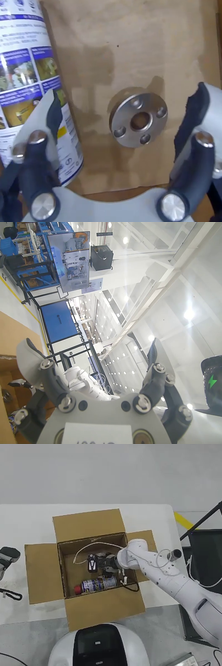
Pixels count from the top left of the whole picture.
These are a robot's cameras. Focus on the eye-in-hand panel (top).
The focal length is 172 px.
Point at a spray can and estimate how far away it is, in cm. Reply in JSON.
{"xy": [10, 74], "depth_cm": 11.2}
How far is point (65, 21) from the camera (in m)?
0.16
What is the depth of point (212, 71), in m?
0.17
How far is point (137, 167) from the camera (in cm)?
19.5
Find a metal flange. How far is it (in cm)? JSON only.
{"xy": [138, 121], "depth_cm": 16.0}
